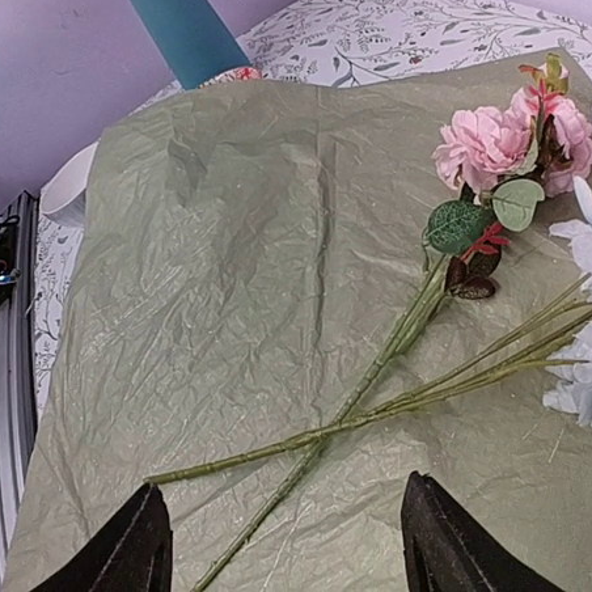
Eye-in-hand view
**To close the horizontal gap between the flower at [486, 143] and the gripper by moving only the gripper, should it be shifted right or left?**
Right

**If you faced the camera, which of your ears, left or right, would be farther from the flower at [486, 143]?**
Right

